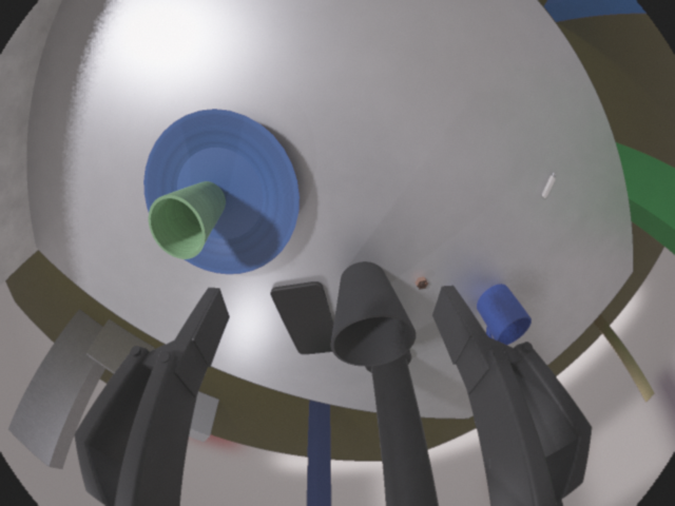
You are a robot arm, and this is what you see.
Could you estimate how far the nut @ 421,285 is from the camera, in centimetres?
33.7 cm
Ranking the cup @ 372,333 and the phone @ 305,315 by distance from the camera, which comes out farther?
the phone
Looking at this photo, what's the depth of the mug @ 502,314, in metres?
0.304 m
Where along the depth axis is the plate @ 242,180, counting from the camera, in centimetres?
24.9 cm
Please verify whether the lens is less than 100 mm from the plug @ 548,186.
no
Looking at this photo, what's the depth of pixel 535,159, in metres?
0.237 m
